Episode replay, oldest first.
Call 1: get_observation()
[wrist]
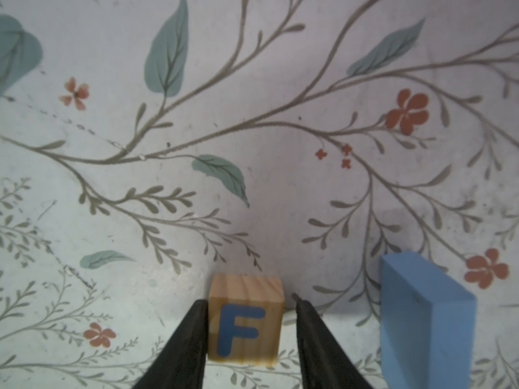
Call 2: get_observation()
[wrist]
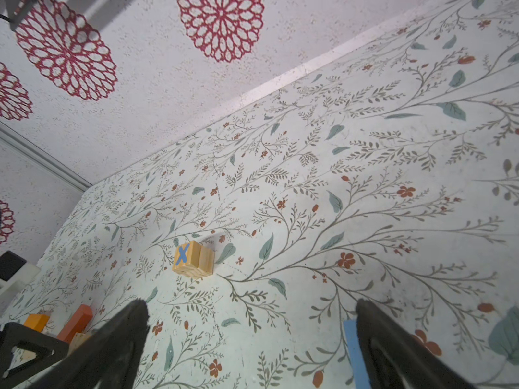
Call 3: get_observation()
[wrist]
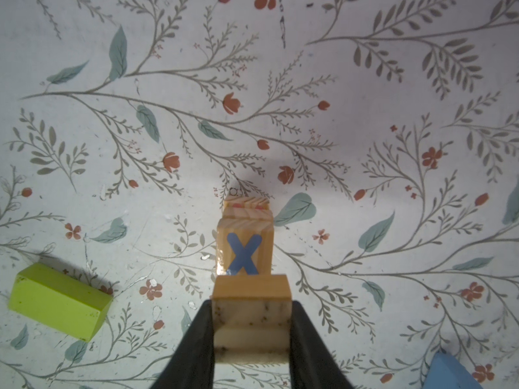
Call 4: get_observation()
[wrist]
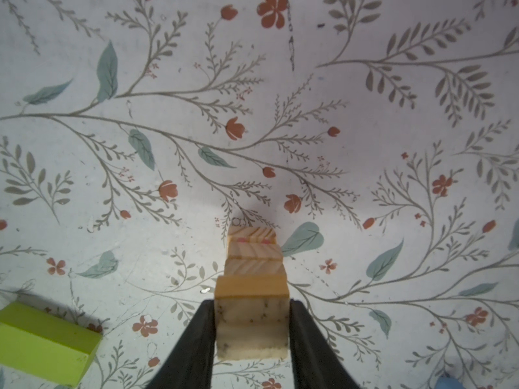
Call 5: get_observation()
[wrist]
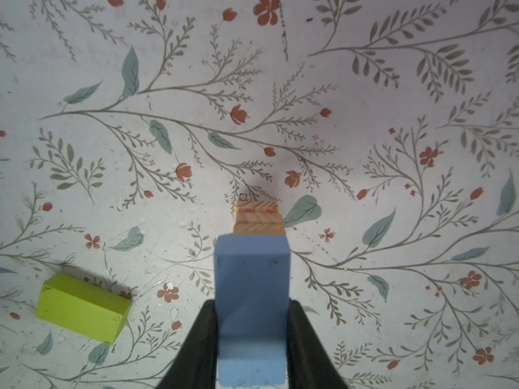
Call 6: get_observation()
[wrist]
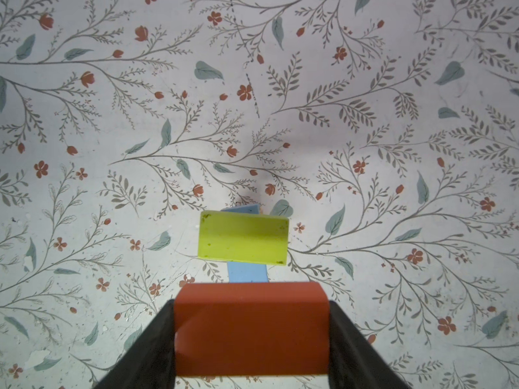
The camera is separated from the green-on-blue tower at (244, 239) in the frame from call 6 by 14.5 cm.
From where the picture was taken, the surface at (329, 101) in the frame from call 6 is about 23.2 cm away.
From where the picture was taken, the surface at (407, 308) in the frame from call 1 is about 8.4 cm away.
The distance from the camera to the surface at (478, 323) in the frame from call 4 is 17.3 cm.
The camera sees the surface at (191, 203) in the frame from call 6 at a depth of 23.2 cm.
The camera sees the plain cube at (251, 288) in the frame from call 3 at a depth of 8.7 cm.
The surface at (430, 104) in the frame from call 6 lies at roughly 23.3 cm from the camera.
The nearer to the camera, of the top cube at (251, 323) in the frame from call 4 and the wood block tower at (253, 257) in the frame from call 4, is the top cube.
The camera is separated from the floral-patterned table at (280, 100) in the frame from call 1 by 8.1 cm.
